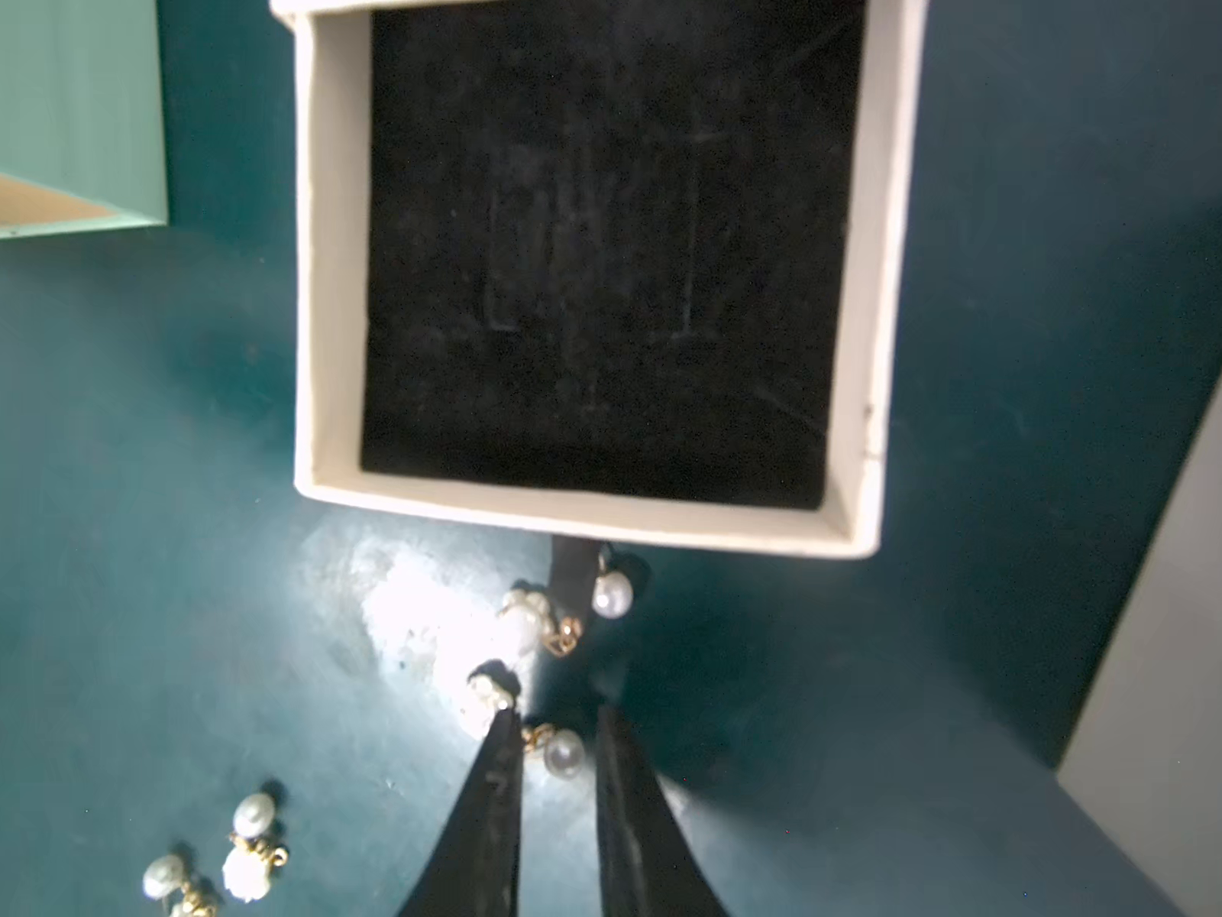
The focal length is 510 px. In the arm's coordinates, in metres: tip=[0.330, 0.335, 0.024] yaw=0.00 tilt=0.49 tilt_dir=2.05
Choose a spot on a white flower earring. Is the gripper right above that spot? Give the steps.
White flower earring: at (255, 854)
Where the gripper would land: (554, 712)
Error right in the image: about -0.072 m
Error up in the image: about -0.040 m
Image right, in the arm's axes = (cos(yaw), sin(yaw)) = (cos(0.00), sin(0.00)) = (1.000, 0.000)
Image up, in the arm's axes = (-sin(yaw), cos(yaw)) = (0.000, 1.000)
Move = error right * image right + error up * image up = -0.072 * (1.000, 0.000) + (-0.040) * (0.000, 1.000) = (-0.072, -0.040) m
Target = tip + move = (0.330, 0.335) + (-0.072, -0.040) = (0.258, 0.295) m
Distance to move = sqrt((-0.072)^2 + (-0.040)^2) = 0.082 m
Lined up (within 0.02 m)? 0.082 >= 0.02, so no
